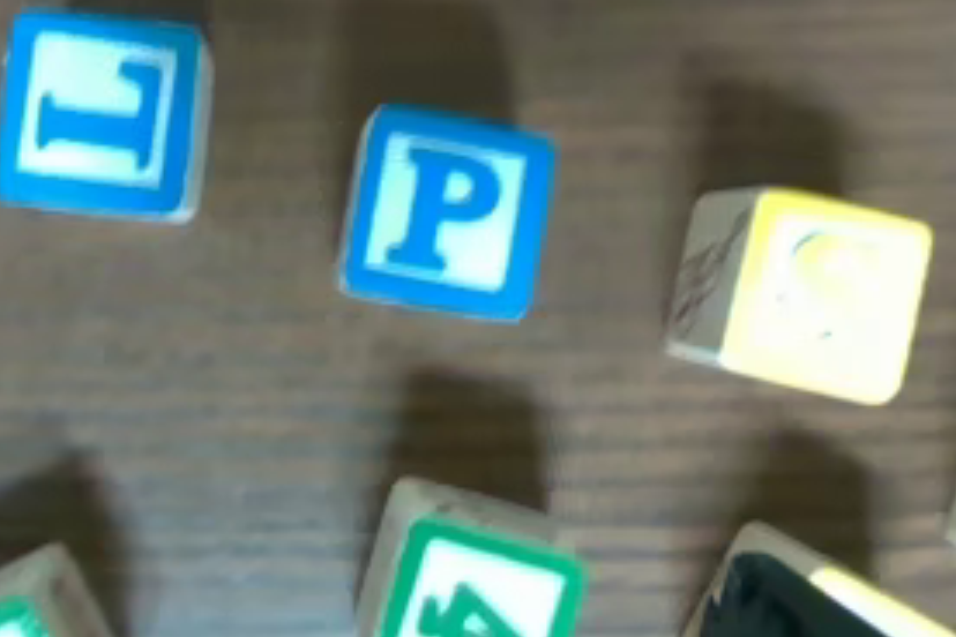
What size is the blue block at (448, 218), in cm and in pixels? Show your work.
Actual span ≈ 3.1 cm
Edges: (432, 311), (465, 120)
Span in the image = √((465 - 432)² + (311 - 120)²) = 194 px
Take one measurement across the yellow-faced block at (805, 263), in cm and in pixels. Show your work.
Actual span ≈ 3.1 cm
Edges: (777, 383), (821, 198)
Span in the image = √((821 - 777)² + (383 - 198)²) = 190 px
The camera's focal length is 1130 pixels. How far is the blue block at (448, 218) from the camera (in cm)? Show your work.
Depth = focal length × actual span / span in the image = 1130 × 3.1 / 194 = 18.1 cm
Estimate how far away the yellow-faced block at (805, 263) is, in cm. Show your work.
Depth = focal length × actual span / span in the image = 1130 × 3.1 / 190 = 18.4 cm
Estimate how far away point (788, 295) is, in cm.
18.2
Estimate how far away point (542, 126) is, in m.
0.211
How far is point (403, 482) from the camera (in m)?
0.204
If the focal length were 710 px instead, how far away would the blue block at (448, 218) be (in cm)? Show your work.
Depth = focal length × actual span / span in the image = 710 × 3.1 / 194 = 11.3 cm
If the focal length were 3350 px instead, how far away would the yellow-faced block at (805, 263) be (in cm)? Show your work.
Depth = focal length × actual span / span in the image = 3350 × 3.1 / 190 = 54.7 cm
